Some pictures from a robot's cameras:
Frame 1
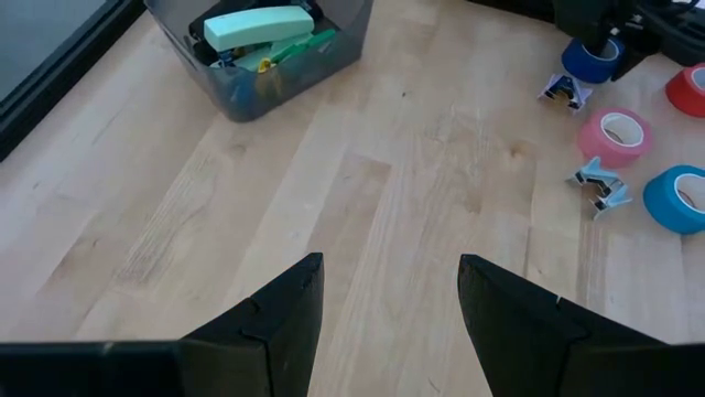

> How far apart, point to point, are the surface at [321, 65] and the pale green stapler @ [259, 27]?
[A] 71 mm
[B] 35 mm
A
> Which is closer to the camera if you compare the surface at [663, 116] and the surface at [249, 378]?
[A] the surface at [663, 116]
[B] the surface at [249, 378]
B
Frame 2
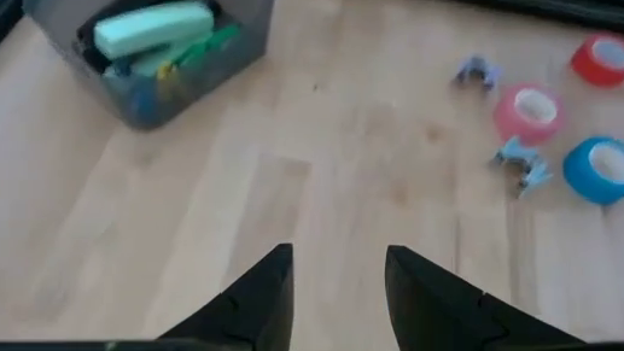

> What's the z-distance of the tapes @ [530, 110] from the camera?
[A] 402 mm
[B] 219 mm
A
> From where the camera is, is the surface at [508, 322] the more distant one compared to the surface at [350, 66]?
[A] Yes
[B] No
B
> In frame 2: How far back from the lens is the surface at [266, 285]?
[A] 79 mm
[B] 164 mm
A
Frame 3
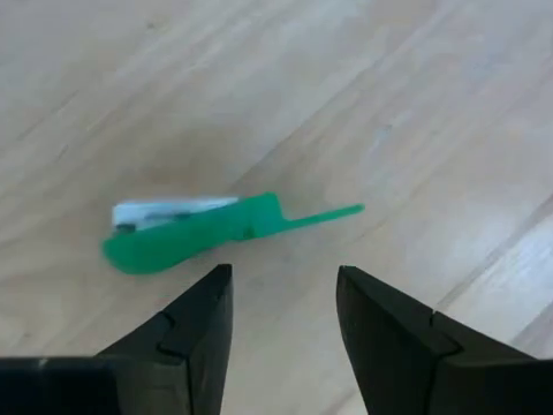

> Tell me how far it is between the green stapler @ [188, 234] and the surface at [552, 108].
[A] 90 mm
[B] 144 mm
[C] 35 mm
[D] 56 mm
B
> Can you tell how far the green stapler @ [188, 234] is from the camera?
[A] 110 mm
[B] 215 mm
A
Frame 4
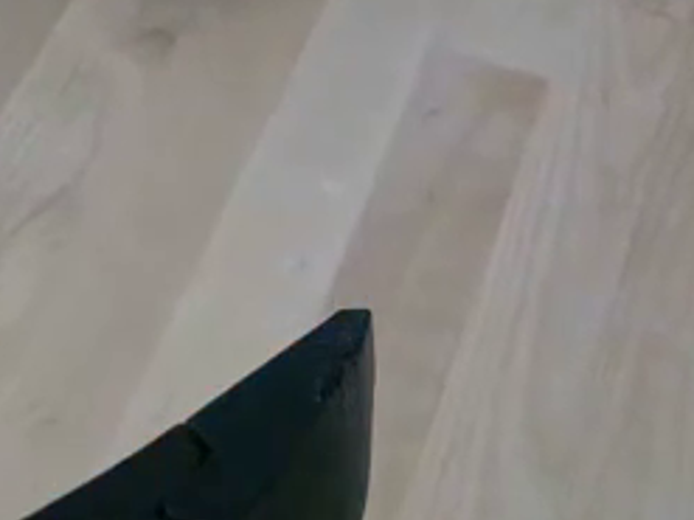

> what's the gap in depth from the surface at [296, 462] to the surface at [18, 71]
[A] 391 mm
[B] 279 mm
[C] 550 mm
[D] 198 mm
B
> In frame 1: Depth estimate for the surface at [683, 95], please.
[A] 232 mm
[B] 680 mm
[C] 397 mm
C
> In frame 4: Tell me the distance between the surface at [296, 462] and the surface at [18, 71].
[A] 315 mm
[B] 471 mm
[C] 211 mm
A
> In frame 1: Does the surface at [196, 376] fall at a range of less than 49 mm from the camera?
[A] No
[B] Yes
B
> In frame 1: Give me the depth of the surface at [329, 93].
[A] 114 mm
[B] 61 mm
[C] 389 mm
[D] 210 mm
C
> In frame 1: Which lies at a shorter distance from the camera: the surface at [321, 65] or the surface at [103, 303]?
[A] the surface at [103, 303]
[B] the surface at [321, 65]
A
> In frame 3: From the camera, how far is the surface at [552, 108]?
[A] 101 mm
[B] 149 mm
B
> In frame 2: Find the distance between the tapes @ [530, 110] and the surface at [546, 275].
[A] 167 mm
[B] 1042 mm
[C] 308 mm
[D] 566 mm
A
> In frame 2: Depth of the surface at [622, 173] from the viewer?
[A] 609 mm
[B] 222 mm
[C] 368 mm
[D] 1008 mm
C
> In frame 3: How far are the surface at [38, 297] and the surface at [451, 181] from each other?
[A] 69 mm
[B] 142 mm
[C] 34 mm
B
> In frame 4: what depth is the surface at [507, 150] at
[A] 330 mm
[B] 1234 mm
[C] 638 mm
A
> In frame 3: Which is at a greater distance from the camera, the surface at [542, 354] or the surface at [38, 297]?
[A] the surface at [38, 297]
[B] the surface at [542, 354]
B
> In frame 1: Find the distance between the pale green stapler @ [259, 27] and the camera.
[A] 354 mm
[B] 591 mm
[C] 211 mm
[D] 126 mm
A
